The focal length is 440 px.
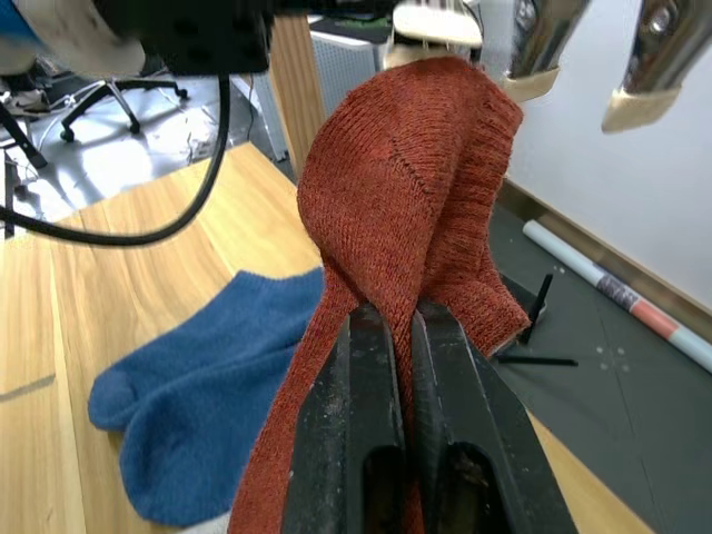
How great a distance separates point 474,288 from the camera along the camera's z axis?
11.0cm

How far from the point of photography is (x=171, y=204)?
0.49 m

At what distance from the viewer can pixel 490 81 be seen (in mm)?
127

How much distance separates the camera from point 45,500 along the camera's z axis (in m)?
0.27

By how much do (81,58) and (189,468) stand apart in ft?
0.75

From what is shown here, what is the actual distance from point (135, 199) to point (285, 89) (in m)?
0.23

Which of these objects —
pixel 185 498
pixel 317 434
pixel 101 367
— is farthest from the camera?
pixel 101 367

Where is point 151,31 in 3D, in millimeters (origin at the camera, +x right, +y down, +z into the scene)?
(-60, -68, 125)

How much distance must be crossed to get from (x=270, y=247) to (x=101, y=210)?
232 mm

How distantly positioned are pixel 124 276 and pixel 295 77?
0.834 feet

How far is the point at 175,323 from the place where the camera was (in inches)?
14.42

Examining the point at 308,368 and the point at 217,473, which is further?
the point at 217,473

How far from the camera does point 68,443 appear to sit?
0.989ft

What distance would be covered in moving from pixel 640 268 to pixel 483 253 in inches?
44.20

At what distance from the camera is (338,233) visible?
10.6 cm

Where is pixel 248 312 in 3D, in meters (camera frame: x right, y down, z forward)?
(-0.086, 0.037, 0.346)

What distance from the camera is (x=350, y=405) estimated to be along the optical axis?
0.07 m

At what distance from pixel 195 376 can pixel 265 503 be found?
0.21 meters

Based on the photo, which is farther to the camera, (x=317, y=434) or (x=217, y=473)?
(x=217, y=473)

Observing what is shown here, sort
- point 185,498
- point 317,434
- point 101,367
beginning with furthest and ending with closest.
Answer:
point 101,367 → point 185,498 → point 317,434

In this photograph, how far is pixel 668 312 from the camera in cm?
100.1

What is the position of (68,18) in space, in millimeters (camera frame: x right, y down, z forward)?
(-78, -67, 116)

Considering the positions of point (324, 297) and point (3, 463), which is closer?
point (324, 297)
